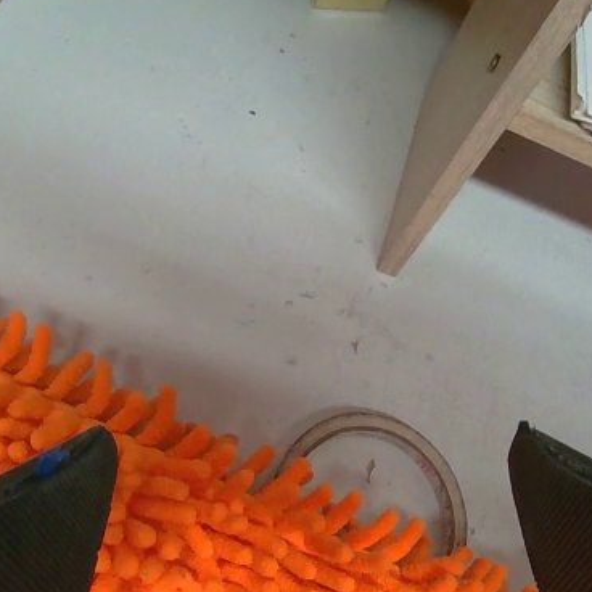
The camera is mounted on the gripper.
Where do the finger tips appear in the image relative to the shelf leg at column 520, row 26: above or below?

Below.

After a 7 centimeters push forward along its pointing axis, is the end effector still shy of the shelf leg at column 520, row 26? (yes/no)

Yes.

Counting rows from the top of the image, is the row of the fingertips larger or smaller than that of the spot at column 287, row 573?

Smaller.

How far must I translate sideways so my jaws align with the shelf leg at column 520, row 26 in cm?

right: 7.7

